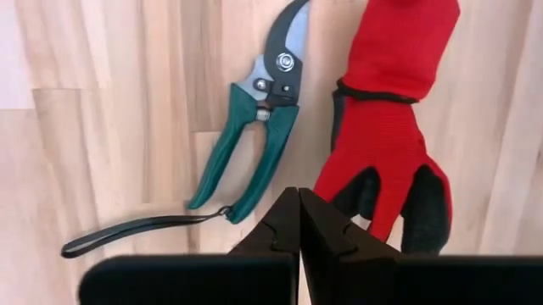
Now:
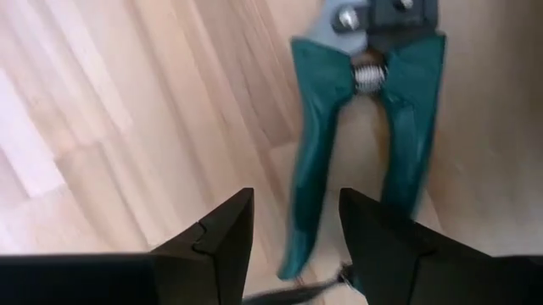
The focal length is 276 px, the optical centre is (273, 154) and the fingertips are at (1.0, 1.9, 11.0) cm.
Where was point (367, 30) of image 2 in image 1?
[268, 93]
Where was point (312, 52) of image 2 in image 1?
[239, 93]
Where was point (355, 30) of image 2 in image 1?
[263, 90]
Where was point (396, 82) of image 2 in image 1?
[274, 120]
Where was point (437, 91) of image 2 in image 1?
[289, 130]
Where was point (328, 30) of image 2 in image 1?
[251, 86]
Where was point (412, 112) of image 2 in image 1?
[277, 136]
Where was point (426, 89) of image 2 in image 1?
[285, 128]
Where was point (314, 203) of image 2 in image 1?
[218, 173]
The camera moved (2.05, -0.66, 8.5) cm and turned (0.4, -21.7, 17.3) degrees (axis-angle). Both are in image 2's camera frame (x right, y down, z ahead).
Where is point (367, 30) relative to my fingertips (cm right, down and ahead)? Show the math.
In image 1: (268, 93)
Lens distortion: small
With the camera's turn undone = (268, 93) rotated by (-0.4, 21.7, -17.3) degrees = (356, 80)
Shift in y = 80 - 30 = 50 px
Pixels from centre = 80 - 154 = -74 px
Depth = (focal length × move down - pixels from centre × move ahead) / shift = (276 × (-0.66) - (-74) × 8.5) / 50 = (-182.16 - (-629)) / 50 = 446.84 / 50 = 8.9 cm
Right of the camera = (x - centre x) × depth / focal length = (367 - 273) × 8.9 / 276 = 3.0 cm
Down from the camera = (y - centre y) × depth / focal length = (30 - 154) × 8.9 / 276 = -4.0 cm
From the fingertips = (right, down, depth) - fingertips = (3.0, -4.0, 8.9) - (1.0, 1.9, 11.0) = (2.0, -5.9, -2.1) cm
Between the fingers? no
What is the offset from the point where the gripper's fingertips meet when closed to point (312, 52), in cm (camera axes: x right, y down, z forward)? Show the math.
In image 1: (239, 93)
Lens distortion: small
With the camera's turn undone = (239, 93) rotated by (-0.4, 21.7, -17.3) degrees = (327, 91)
Shift in y = 91 - 52 = 39 px
Pixels from centre = 91 - 154 = -63 px
Depth = (focal length × move down - pixels from centre × move ahead) / shift = (276 × (-0.66) - (-63) × 8.5) / 39 = (-182.16 - (-535.5)) / 39 = 353.34 / 39 = 9.1 cm
Right of the camera = (x - centre x) × depth / focal length = (312 - 273) × 9.1 / 276 = 1.3 cm
Down from the camera = (y - centre y) × depth / focal length = (52 - 154) × 9.1 / 276 = -3.4 cm
From the fingertips = (right, down, depth) - fingertips = (1.3, -3.4, 9.1) - (1.0, 1.9, 11.0) = (0.3, -5.3, -1.9) cm
Between the fingers? no
